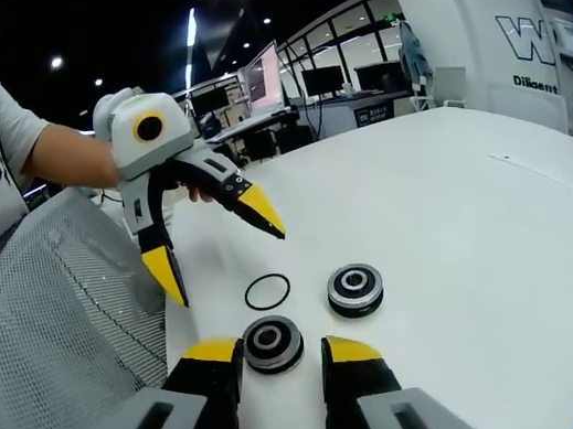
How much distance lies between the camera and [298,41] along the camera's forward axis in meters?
3.967

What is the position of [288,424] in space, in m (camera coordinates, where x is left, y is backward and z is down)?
(-0.004, -0.096, 0.123)

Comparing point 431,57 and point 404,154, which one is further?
point 431,57

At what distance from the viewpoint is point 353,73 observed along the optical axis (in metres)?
3.469

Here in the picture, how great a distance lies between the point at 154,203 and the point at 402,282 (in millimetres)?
224

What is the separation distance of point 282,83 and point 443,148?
0.508 metres

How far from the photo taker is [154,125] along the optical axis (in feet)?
0.529

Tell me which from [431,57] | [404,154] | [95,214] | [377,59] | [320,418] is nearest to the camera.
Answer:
[320,418]

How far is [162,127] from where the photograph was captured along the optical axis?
16.9 cm

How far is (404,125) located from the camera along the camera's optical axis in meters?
0.627

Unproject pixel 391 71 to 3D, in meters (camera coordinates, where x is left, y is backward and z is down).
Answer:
(-1.399, -2.438, -1.905)

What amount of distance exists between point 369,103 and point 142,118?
220.2 cm

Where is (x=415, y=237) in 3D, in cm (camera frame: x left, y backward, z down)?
(-13.0, -21.0, 2.1)

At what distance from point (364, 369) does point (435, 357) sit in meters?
0.088

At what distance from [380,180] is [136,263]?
0.375 metres

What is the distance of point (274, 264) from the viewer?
24.0 cm

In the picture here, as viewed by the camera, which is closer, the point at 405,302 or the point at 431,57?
the point at 405,302

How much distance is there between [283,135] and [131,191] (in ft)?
8.909

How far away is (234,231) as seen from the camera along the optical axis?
1.086 ft

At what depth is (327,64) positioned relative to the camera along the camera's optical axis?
3.838 metres

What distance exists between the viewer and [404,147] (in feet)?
1.484

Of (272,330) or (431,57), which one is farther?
(431,57)

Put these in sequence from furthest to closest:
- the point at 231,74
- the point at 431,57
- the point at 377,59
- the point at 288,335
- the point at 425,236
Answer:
the point at 231,74
the point at 377,59
the point at 431,57
the point at 425,236
the point at 288,335
